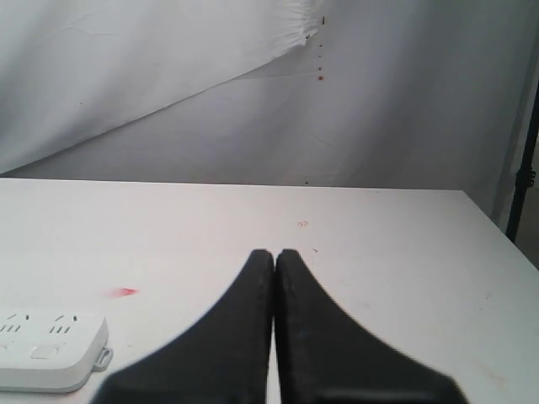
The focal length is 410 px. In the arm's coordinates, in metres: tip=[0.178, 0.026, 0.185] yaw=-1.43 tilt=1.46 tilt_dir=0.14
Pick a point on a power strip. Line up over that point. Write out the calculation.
Power strip: at (51, 348)
Going straight down, the gripper lands: below the picture
Gap right in the picture ~ -0.171 m
Gap up in the picture ~ 0.149 m
Picture right, in the arm's axes = (cos(yaw), sin(yaw)) = (cos(-1.43), sin(-1.43)) = (0.140, -0.990)
Picture up, in the arm's axes = (-sin(yaw), cos(yaw)) = (0.990, 0.140)
Move = gap right * picture right + gap up * picture up = -0.171 * (0.140, -0.990) + 0.149 * (0.990, 0.140) = (0.124, 0.190) m
Goal = tip + move = (0.178, 0.026) + (0.124, 0.190) = (0.302, 0.216) m
Distance to move = sqrt(0.124**2 + 0.190**2) = 0.227 m
Already lined up (within 0.02 m)? 0.227 >= 0.02, so no
